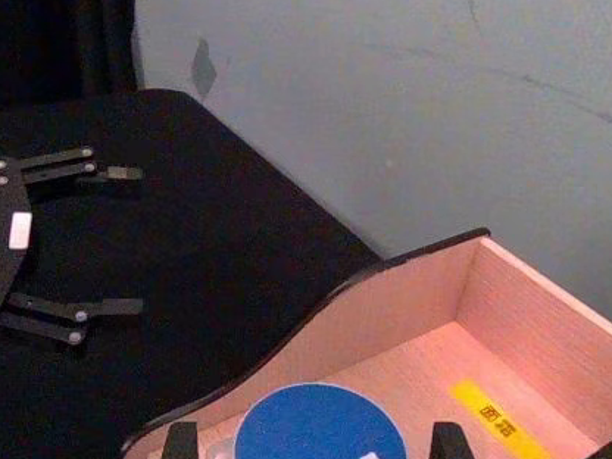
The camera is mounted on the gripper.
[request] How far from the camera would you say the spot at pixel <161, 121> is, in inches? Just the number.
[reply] 27.3
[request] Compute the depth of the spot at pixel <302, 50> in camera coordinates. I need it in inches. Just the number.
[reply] 20.8
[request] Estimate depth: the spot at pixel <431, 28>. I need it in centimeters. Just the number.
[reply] 39.5
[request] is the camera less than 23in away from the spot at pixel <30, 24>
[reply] No
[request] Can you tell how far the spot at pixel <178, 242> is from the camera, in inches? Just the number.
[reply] 19.5
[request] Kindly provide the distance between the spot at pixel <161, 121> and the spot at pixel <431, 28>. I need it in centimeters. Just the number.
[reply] 39.4
